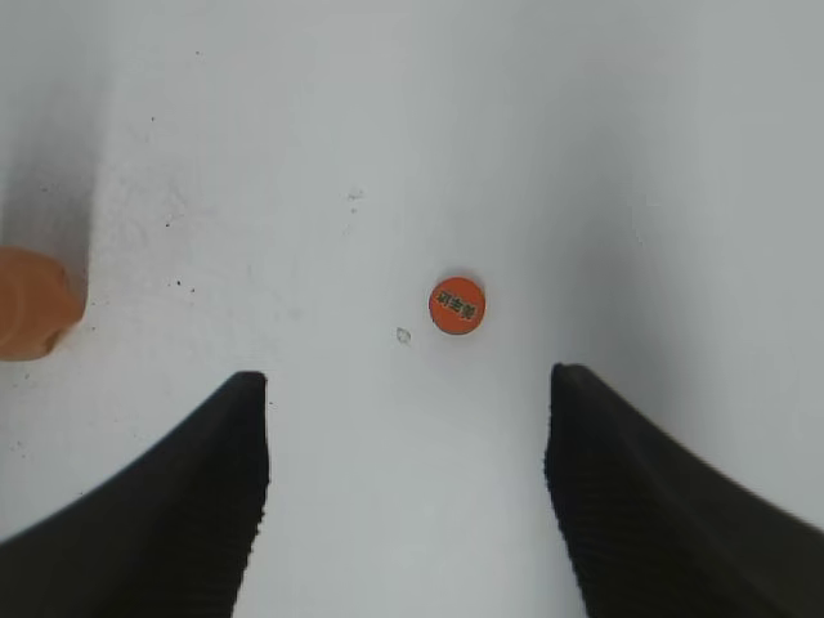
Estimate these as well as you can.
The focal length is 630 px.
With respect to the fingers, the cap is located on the right.
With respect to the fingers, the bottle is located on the left.
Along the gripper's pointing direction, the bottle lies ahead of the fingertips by 19.6 centimeters.
